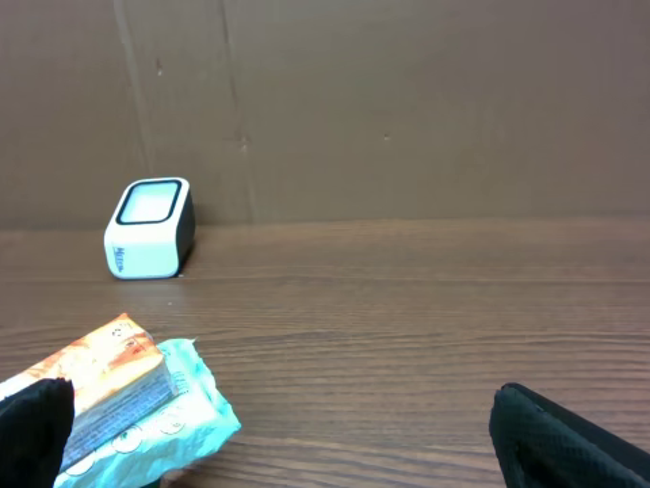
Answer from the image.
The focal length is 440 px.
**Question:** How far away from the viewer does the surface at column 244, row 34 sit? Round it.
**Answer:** 53 centimetres

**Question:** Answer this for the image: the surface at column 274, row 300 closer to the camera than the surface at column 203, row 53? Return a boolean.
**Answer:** True

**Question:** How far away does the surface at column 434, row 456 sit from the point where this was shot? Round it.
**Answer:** 29 centimetres

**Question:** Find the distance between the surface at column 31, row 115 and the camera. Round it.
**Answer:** 61 centimetres

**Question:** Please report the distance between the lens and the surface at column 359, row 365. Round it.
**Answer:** 37 centimetres

